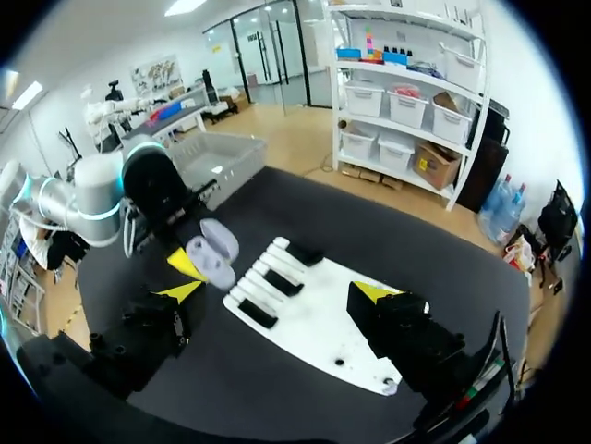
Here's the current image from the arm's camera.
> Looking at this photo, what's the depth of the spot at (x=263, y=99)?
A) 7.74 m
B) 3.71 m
B
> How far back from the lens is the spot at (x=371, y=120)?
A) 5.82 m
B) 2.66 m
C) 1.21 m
C
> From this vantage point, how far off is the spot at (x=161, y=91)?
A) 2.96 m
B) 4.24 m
A
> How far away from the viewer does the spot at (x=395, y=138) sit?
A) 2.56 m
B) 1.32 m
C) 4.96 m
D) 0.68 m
B
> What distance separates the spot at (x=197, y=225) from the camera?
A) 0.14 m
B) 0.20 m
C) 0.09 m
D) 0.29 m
B
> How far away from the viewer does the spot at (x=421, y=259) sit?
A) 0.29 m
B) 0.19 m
A
